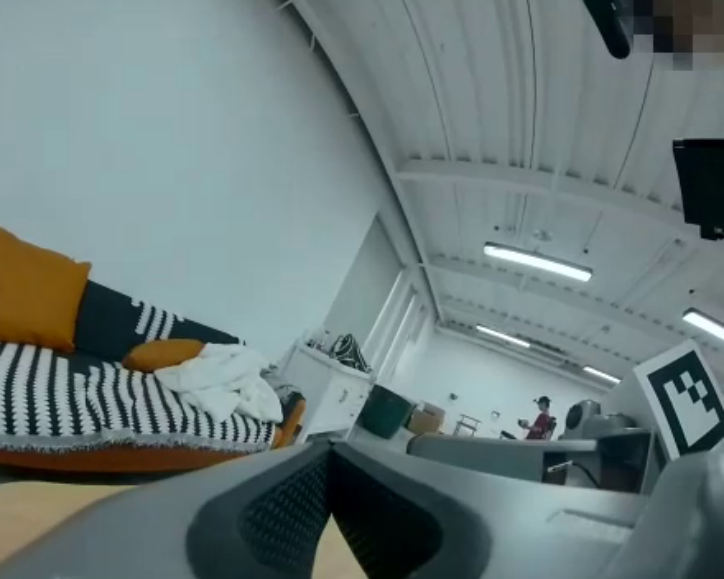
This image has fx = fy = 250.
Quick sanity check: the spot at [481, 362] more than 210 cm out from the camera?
yes
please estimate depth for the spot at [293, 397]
1.192 m
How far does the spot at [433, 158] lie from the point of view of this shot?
2.265 m
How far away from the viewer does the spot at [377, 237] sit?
3.061 m
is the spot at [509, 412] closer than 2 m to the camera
no
